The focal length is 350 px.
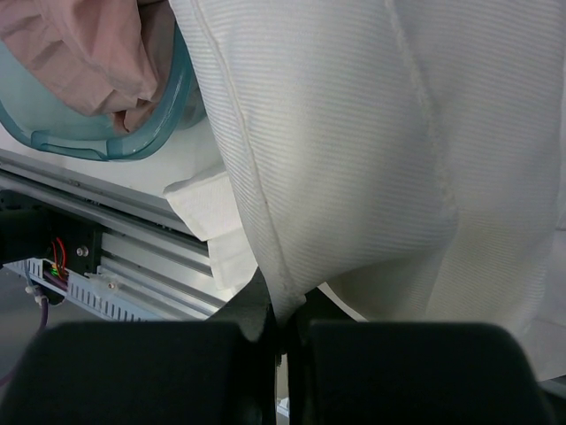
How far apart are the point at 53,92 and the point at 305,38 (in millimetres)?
330

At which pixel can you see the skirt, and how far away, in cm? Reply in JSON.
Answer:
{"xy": [354, 133], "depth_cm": 9.3}

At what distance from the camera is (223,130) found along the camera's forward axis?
0.094m

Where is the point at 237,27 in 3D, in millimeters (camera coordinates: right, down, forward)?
(-12, -48, 87)

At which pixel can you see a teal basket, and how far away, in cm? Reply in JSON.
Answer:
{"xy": [106, 146], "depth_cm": 27.1}

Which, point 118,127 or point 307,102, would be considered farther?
point 118,127

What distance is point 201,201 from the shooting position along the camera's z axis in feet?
0.991

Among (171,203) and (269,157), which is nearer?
(269,157)

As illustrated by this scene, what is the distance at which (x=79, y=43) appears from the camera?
0.206 meters

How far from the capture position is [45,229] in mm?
424

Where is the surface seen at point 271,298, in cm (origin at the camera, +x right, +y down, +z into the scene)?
(-0.4, 2.2, 9.4)

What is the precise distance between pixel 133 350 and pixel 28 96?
40.0cm

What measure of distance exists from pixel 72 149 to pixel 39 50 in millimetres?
80

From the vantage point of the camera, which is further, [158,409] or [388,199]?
[388,199]

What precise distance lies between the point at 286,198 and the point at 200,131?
269mm

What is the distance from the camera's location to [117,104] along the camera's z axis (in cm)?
28.9

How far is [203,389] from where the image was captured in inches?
1.21

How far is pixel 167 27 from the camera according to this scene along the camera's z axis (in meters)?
0.230

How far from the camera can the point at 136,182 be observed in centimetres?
38.0
